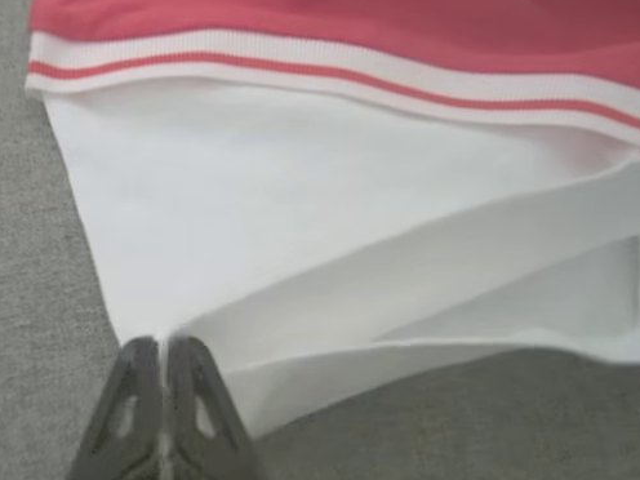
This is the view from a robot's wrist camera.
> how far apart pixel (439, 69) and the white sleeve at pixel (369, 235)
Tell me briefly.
Just about 0.051 m.
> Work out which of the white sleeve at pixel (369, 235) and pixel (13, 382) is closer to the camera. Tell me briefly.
It looks like pixel (13, 382) is nearer.
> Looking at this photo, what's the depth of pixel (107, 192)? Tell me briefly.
I'd say 0.142 m.
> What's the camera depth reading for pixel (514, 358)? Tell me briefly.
It's roughly 0.148 m from the lens.
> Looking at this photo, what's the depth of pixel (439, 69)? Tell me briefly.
Its depth is about 0.173 m.
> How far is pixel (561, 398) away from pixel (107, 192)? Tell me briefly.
Looks like 0.108 m.
